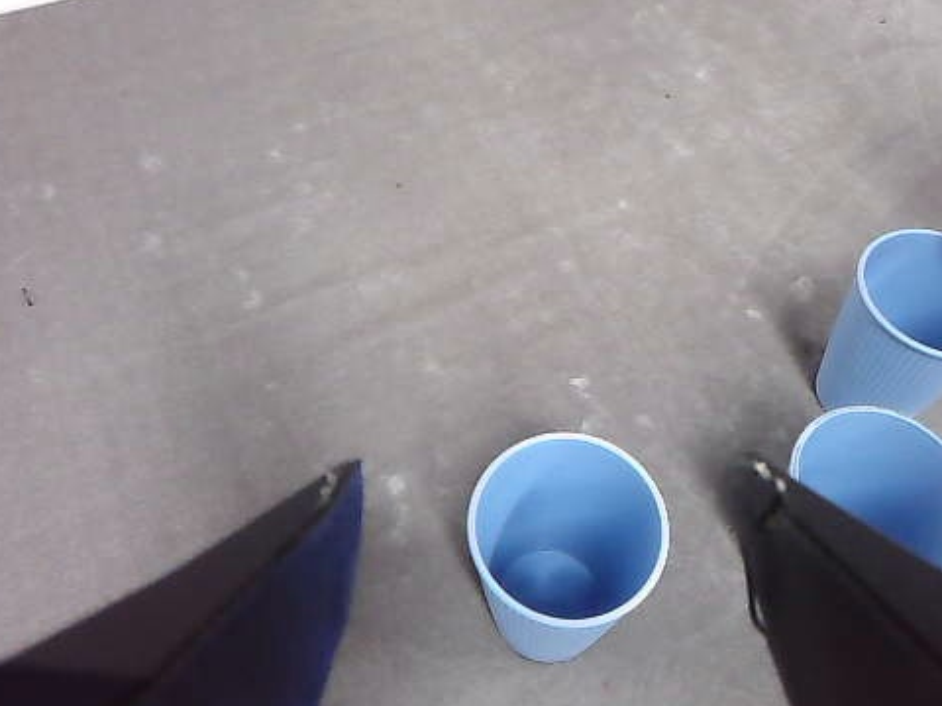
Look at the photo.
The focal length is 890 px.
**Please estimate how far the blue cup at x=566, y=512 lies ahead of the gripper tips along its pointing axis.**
About 0.263 m.

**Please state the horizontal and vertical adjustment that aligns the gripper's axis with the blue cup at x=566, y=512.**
Right by 0.007 m, down by 0.178 m.

